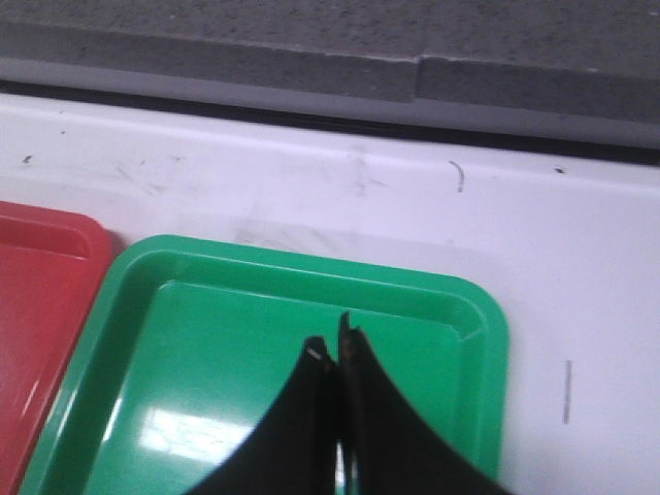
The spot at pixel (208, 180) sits 15.5 inches from the camera.
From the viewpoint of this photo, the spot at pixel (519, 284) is 13.3 inches away.
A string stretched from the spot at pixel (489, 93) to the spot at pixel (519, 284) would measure 4.9 inches.
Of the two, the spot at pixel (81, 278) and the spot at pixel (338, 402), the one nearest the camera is the spot at pixel (338, 402).
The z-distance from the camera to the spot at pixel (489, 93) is 12.5 inches.
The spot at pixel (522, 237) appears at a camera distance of 13.8 inches.
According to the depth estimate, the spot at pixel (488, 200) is 14.3 inches from the camera.
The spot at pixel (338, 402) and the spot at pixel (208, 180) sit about 12.6 inches from each other.
